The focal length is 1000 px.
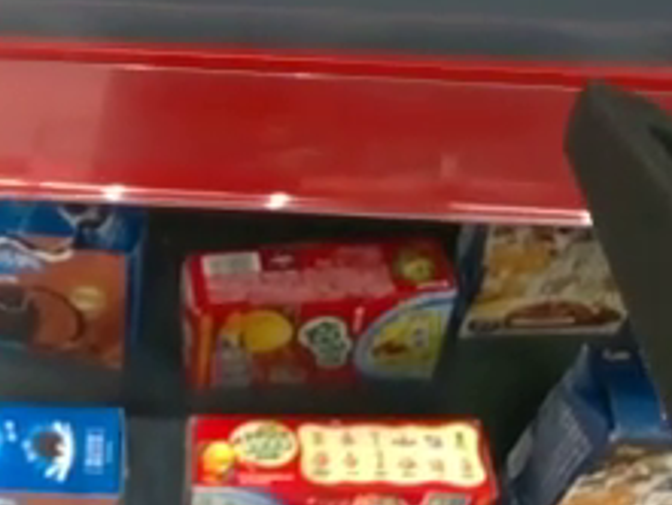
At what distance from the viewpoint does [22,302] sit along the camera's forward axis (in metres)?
0.57

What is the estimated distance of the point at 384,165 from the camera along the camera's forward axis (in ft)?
0.81

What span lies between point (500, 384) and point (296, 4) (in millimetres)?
440

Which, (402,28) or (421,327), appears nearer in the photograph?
(402,28)

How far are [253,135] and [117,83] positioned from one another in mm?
35

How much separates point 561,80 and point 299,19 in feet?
0.20

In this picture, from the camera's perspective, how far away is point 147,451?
568 millimetres

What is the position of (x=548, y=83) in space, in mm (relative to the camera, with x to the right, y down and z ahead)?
(47, -39, 243)

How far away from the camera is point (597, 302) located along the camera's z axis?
2.120 feet

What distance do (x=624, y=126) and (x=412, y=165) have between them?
0.405 ft

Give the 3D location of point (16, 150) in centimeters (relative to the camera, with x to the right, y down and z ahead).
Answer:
(-7.7, -2.5, 23.3)

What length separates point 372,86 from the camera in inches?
9.29

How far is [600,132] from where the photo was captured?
0.13 m

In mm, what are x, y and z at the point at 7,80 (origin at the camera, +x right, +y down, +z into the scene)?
(-77, -40, 223)

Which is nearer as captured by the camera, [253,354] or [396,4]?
[396,4]

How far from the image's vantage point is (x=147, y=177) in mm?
240

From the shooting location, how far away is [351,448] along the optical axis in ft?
1.69

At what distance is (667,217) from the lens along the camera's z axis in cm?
11.6

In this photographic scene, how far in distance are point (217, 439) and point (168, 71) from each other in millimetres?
312

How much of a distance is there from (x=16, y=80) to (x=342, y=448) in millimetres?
330

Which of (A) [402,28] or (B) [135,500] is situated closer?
(A) [402,28]
